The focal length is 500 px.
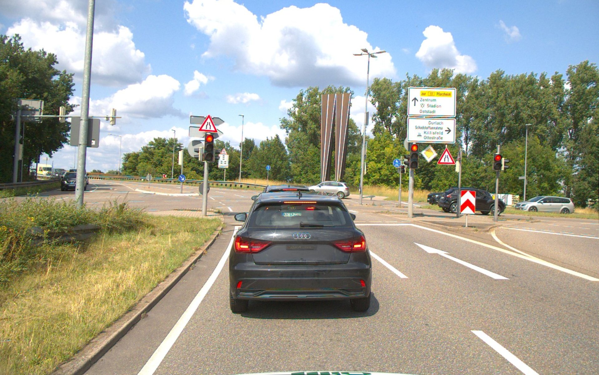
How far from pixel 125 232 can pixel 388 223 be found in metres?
10.2

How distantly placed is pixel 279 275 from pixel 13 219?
151 inches

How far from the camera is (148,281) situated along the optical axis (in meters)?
7.14

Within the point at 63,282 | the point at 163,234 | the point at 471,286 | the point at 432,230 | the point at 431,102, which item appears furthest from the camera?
the point at 431,102

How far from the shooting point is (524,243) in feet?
44.8

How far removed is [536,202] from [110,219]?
36141mm

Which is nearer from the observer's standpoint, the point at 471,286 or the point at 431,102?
the point at 471,286

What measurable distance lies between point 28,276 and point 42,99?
41.0 meters

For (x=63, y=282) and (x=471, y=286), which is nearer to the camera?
(x=63, y=282)

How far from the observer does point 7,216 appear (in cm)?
774

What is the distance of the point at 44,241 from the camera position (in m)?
8.34

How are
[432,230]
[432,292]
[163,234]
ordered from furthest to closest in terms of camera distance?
[432,230] > [163,234] > [432,292]

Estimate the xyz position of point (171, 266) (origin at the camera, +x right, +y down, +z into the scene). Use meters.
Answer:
(-2.19, 1.29, 8.30)

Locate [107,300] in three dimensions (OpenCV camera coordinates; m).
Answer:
(-2.32, 1.29, 5.92)

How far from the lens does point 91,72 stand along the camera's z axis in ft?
35.7

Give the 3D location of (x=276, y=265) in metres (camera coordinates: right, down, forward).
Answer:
(-0.31, 0.87, 5.69)

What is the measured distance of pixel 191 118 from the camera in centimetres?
2208

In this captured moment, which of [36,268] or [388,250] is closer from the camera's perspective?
[36,268]

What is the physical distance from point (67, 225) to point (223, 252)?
342cm

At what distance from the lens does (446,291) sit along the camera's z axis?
24.1ft

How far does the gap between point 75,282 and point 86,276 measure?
0.36 metres

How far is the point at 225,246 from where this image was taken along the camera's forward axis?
12.5m

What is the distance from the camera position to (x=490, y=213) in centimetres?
2805
